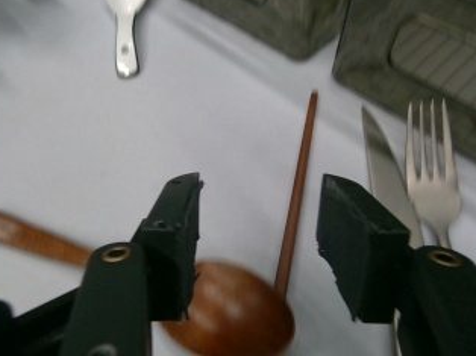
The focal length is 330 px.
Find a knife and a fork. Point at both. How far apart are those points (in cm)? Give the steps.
Knife: pixel (387, 181), depth ≈ 17.9 cm
Fork: pixel (434, 191), depth ≈ 17.0 cm
Offset in the image plane ≈ 2.1 cm
Depth offset = 17.9 − 17.0 = 0.9 cm
Distance = √(offset in the image plane² + depth offset²) = √(2.1² + 0.9²) = 2.3 cm
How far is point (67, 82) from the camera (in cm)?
25.3
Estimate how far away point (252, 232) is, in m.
0.173
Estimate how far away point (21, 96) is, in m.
0.251
